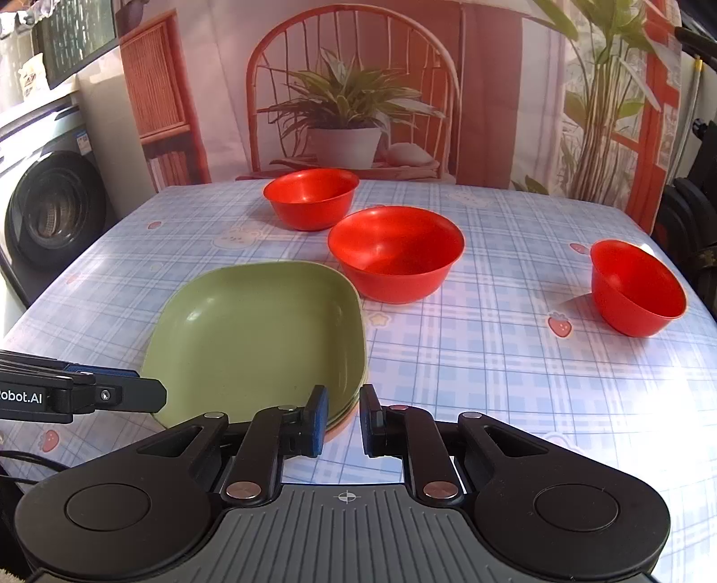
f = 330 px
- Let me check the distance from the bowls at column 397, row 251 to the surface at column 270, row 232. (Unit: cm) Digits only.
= 17
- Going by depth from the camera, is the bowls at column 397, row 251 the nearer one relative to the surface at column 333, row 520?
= No.
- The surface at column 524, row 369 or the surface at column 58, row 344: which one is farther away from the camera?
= surface at column 58, row 344
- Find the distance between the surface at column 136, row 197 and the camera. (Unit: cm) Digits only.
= 124
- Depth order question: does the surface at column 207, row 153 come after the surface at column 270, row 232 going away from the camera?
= Yes.
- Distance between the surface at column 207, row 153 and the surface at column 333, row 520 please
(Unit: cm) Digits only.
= 80
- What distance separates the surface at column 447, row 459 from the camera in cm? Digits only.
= 7
